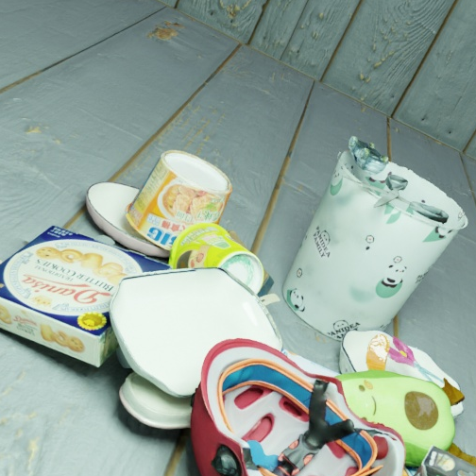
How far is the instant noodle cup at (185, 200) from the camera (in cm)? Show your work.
Edge pixels: (206, 161), (154, 245)
True span across the view: about 15.3 cm
Span in pixels = sqrt((206 - 154)^2 + (245 - 161)^2) = 99 px
Focal length: about 870 px
Depth = focal length * true span / span in pixels = 870 * 15.3 / 99 = 134.5 cm
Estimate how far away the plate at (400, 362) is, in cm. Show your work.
Edge pixels: (340, 346), (463, 394)
True span across the view: about 20.0 cm
Span in pixels = sqrt((463 - 340)^2 + (394 - 346)^2) = 132 px
Depth = focal length * true span / span in pixels = 870 * 20.0 / 132 = 131.8 cm
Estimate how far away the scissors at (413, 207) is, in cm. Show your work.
Edge pixels: (377, 199), (448, 219)
True span across the view: about 10.7 cm
Span in pixels = sqrt((448 - 377)^2 + (219 - 199)^2) = 74 px
Depth = focal length * true span / span in pixels = 870 * 10.7 / 74 = 125.8 cm
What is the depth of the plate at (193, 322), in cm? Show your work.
Edge pixels: (126, 363), (258, 296)
True span across the view: about 17.6 cm
Span in pixels = sqrt((258 - 126)^2 + (363 - 296)^2) = 148 px
Depth = focal length * true span / span in pixels = 870 * 17.6 / 148 = 103.5 cm
